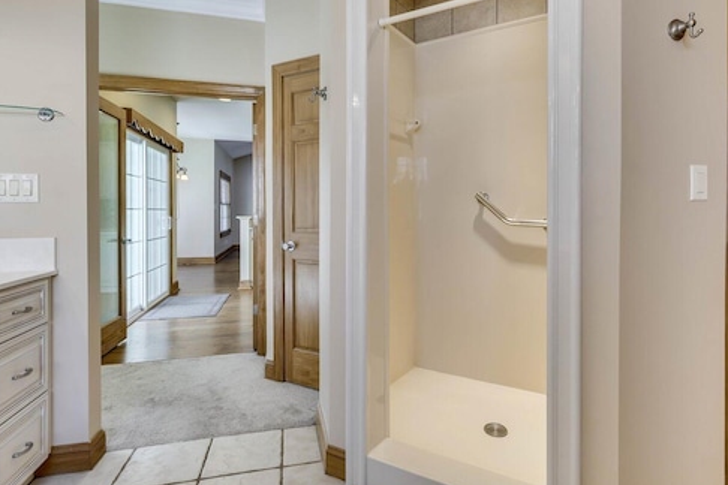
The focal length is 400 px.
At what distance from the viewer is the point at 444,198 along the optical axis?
2462 millimetres

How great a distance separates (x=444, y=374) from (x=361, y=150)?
5.28 feet

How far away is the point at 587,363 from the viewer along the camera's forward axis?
3.72ft

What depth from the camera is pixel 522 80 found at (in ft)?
6.91

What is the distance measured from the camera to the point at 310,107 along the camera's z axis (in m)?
2.63

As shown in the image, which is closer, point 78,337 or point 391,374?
point 78,337

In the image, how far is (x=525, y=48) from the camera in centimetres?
207

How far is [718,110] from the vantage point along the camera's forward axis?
115 centimetres

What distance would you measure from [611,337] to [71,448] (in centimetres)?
220

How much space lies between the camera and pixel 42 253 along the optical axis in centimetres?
186

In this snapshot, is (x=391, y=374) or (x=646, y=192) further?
(x=391, y=374)

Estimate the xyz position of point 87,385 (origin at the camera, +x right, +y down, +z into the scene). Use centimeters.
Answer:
(-118, 61, 193)

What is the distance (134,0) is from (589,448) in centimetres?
402

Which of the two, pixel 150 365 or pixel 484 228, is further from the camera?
pixel 150 365

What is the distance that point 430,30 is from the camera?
241 cm

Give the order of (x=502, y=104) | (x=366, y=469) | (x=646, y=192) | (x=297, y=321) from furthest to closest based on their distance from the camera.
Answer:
(x=297, y=321)
(x=502, y=104)
(x=366, y=469)
(x=646, y=192)

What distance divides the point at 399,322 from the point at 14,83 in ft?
6.99

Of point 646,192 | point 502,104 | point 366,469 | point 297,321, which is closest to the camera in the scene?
point 646,192

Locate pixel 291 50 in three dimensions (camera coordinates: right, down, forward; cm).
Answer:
(-47, -131, 274)

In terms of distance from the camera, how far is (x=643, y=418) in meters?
1.15

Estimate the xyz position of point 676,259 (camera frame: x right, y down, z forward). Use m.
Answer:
(0.97, 0.05, 1.14)

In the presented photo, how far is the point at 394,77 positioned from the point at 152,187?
4.01 m

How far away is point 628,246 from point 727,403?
0.93 metres
